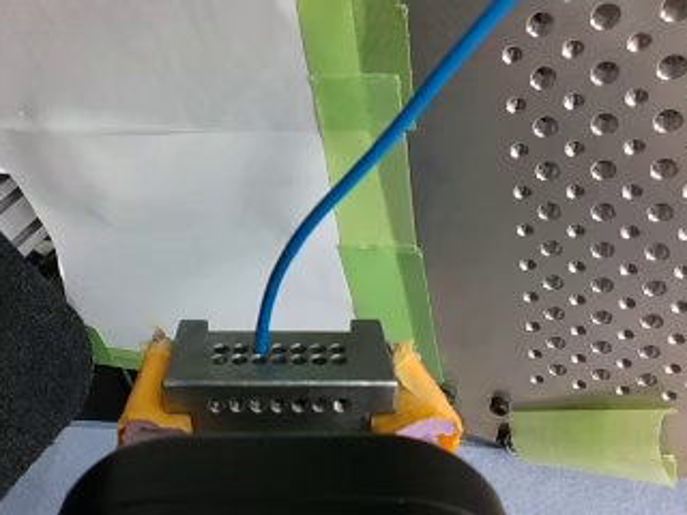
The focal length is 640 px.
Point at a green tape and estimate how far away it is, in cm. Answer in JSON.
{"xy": [591, 440], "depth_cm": 34.0}
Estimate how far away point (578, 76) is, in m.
0.229
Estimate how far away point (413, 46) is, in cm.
24.6
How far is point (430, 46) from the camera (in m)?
0.243
